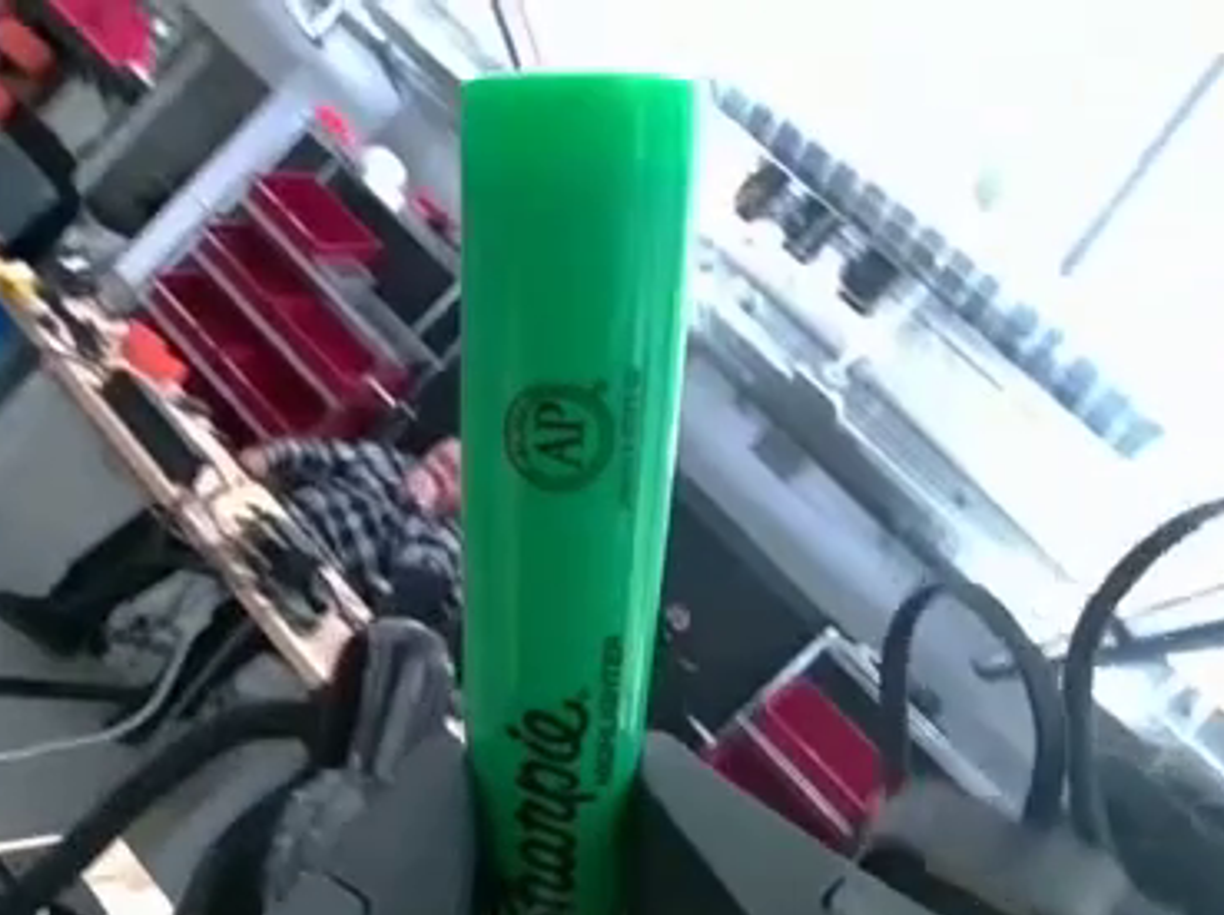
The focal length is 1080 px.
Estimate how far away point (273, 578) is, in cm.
203.9
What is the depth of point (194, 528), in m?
2.015
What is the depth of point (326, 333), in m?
5.068
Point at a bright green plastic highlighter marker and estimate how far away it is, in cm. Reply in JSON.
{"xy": [575, 137], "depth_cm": 7.2}
